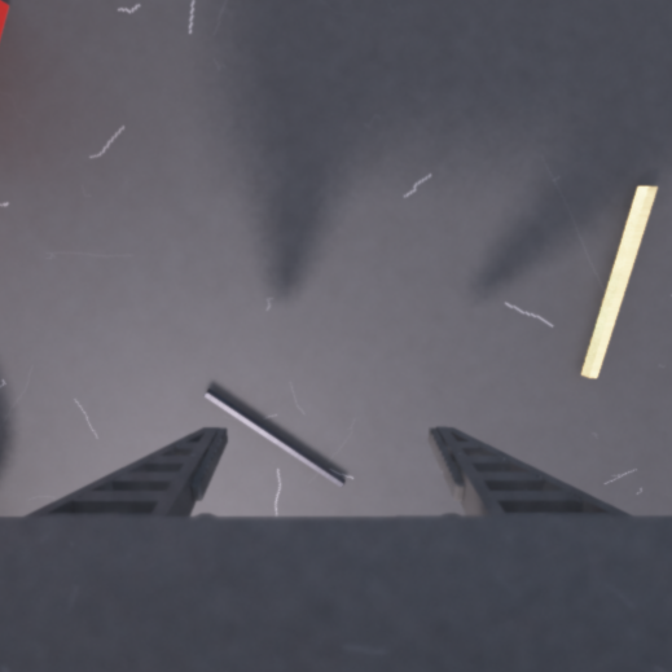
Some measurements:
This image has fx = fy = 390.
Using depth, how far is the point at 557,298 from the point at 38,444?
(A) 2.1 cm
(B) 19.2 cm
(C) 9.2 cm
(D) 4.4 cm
B
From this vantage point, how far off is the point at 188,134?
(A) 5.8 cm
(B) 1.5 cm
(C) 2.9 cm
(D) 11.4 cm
D
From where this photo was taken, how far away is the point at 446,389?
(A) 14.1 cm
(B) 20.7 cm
A
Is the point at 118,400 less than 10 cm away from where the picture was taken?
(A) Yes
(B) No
B
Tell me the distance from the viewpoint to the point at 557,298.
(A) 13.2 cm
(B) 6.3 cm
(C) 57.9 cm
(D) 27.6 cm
A
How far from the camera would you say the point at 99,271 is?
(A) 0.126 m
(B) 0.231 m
A
